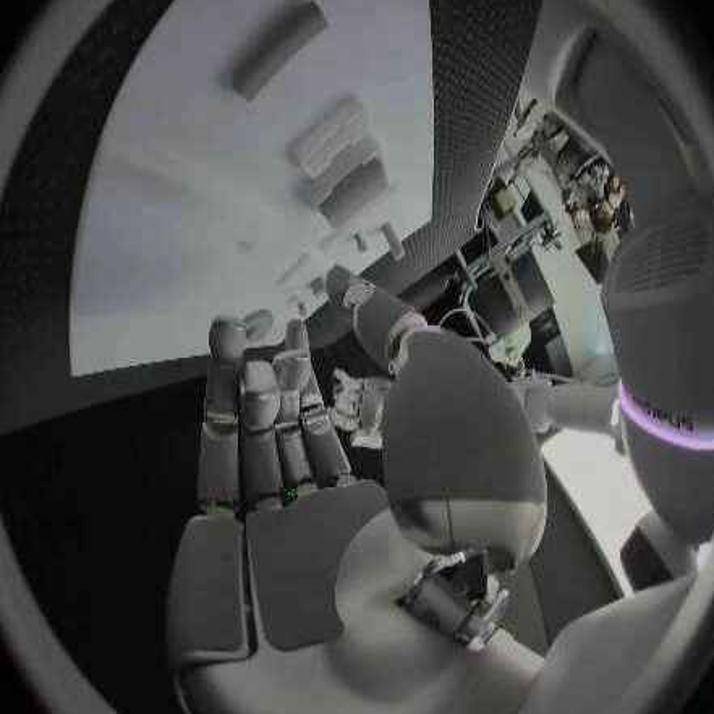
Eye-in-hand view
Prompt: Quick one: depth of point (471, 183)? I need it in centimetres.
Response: That's 30.9 centimetres.

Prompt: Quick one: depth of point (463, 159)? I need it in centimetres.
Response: That's 23.9 centimetres.

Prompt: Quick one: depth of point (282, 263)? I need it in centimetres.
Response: That's 23.2 centimetres.

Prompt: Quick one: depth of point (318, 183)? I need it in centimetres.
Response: That's 16.1 centimetres.

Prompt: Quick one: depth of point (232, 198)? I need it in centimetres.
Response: That's 12.9 centimetres.

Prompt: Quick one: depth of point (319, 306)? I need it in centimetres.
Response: That's 43.2 centimetres.

